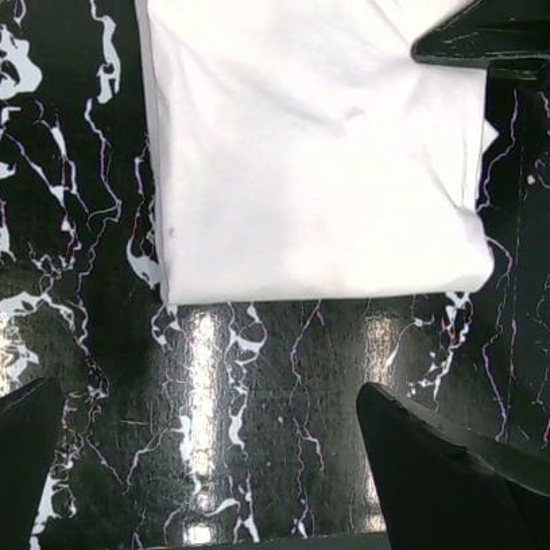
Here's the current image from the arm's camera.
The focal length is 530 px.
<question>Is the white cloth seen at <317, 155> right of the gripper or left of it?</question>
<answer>Right, that's it.</answer>
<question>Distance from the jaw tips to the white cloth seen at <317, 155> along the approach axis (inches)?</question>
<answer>Looks like 7.9 inches.</answer>
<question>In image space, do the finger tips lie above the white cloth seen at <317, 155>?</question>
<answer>No.</answer>
